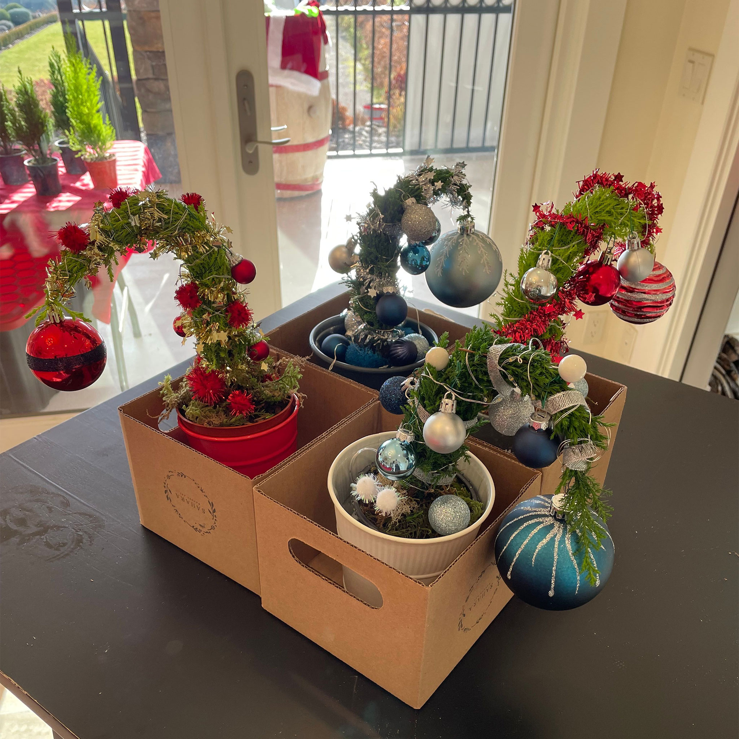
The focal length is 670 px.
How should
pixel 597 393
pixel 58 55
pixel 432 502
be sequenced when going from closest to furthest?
1. pixel 432 502
2. pixel 597 393
3. pixel 58 55

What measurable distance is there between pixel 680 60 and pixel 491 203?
64cm

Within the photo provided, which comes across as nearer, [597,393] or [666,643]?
[666,643]

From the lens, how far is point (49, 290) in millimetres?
701

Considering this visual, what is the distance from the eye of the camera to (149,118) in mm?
1670

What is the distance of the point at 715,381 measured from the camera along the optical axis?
2.14m

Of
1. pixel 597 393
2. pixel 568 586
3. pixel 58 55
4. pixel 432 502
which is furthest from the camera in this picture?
pixel 58 55

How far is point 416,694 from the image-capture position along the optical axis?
0.64 metres

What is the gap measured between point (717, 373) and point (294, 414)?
1.76 m

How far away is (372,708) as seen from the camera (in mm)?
659

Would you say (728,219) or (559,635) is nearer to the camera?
(559,635)

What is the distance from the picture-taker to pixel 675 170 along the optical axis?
6.37 ft

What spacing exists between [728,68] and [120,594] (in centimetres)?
180

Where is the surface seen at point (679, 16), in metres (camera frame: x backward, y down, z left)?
(-1.83, -0.97, -0.85)

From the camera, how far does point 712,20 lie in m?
1.74

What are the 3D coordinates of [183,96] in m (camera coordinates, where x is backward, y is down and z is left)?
(-1.65, -0.68, 0.46)

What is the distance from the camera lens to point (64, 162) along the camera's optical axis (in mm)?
1663

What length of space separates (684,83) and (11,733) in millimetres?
2317

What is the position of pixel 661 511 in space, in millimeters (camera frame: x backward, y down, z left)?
(-919, 196, -404)

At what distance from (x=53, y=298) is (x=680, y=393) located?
1004 millimetres

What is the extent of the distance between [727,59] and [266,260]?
1.31m

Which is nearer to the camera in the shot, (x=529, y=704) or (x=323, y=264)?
(x=529, y=704)

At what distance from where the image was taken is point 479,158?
2.03m
